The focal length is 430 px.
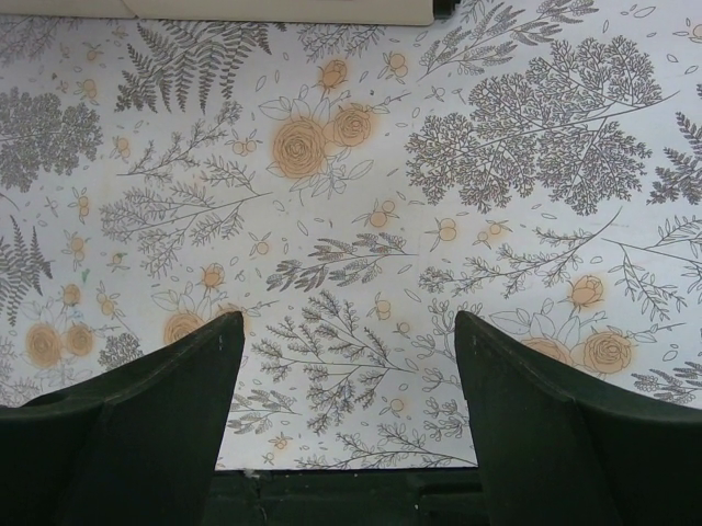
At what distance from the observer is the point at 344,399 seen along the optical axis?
1.013 feet

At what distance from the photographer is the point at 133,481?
0.251 feet

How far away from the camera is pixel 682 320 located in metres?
0.253

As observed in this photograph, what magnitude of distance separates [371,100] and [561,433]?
263 millimetres

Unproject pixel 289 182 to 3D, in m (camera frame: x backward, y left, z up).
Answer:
(-0.311, 0.045, 0.062)

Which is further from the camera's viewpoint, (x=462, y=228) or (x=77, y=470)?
(x=462, y=228)

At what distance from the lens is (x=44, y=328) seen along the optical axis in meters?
0.376

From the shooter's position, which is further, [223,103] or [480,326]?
[223,103]

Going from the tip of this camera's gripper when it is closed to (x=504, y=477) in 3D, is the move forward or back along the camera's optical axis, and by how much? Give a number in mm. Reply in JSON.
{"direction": "back", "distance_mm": 48}

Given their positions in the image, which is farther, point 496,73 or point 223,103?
point 223,103

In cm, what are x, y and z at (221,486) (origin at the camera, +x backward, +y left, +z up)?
(-33.9, 10.3, -17.3)

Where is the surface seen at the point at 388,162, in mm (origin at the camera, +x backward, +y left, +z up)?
(-292, -25, 71)

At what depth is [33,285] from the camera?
1.236ft

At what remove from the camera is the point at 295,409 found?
319 millimetres

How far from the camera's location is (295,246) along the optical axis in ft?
1.025

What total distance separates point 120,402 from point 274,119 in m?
0.272

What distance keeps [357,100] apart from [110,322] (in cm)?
26.8

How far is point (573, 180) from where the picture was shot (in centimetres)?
26.4

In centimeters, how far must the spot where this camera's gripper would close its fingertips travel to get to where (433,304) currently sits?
15.1

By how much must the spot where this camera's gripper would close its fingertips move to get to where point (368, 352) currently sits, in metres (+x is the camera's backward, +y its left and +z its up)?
(-0.153, -0.013, -0.040)

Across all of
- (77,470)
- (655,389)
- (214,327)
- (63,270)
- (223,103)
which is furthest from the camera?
(63,270)

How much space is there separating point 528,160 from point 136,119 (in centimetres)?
29.6

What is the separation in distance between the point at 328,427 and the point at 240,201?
0.179 meters

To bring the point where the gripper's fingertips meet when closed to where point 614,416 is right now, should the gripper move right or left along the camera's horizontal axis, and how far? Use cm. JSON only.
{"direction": "right", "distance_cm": 3.9}

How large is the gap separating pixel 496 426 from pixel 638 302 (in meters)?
0.205

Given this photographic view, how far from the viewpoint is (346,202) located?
30.1 cm

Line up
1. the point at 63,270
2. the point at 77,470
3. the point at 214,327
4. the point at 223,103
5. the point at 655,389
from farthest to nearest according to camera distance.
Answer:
the point at 63,270 > the point at 223,103 > the point at 655,389 > the point at 214,327 > the point at 77,470
